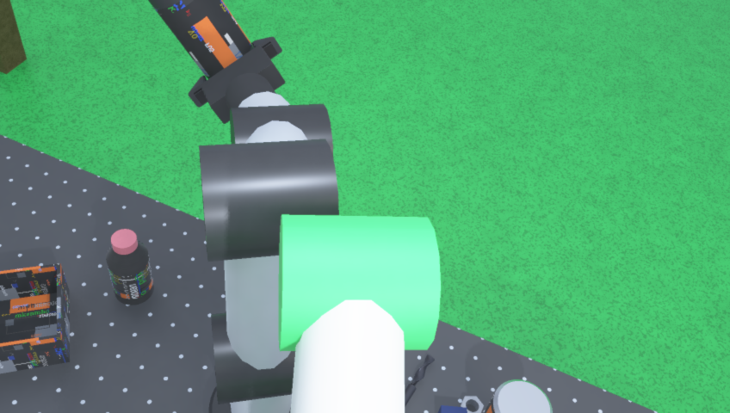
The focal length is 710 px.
more remote of the bottle located at 129,268 and the point at 306,308:
the bottle located at 129,268
the nut located at 473,402 depth from viewpoint:
35 inches
the point at 254,275 camera range:
23 inches
the point at 224,198 z-depth:
20 inches
the point at 218,250 compared to the point at 149,281, nearer:
the point at 218,250
range to the point at 143,147:
84 inches
the point at 708,210 depth estimate:
89 inches
